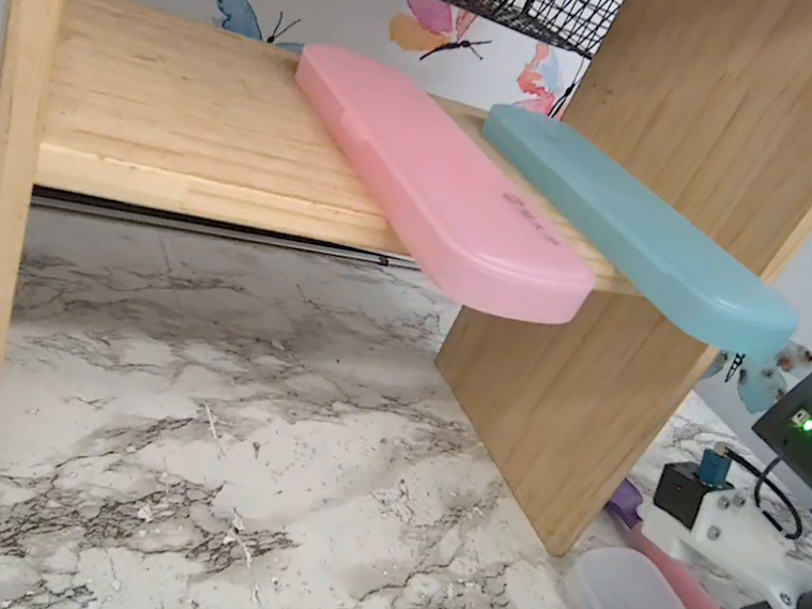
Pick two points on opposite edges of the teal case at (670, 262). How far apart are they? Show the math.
Real size ≈ 18.9 cm
Opposite edges: (489, 115), (778, 350)
Apparent size = sqrt((778 - 489)^2 + (350 - 115)^2) = 372 px
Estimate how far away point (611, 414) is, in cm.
46.2
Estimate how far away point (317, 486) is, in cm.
46.4
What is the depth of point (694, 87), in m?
0.448
